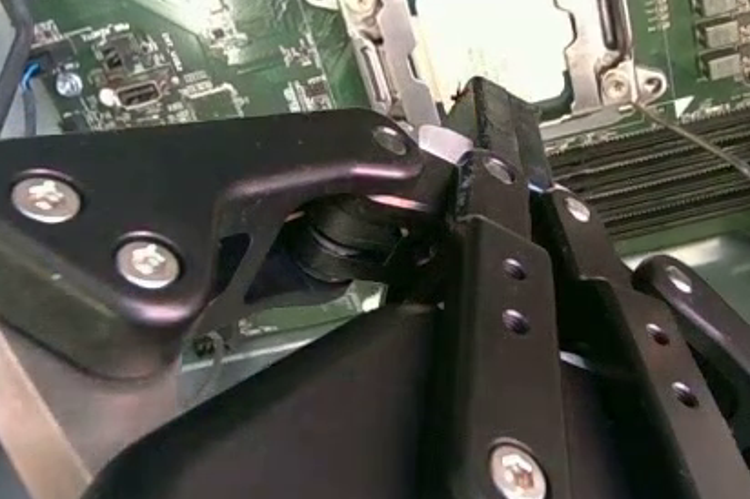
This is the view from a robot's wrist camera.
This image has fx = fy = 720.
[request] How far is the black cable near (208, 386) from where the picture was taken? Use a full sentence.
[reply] The z-distance from the camera to the black cable near (208, 386) is 0.26 m.
